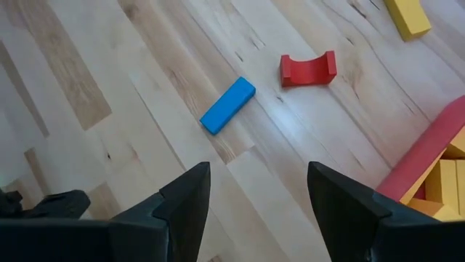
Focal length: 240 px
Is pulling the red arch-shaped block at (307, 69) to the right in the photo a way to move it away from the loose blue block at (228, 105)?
Yes.
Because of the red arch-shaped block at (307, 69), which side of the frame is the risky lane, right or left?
Right.
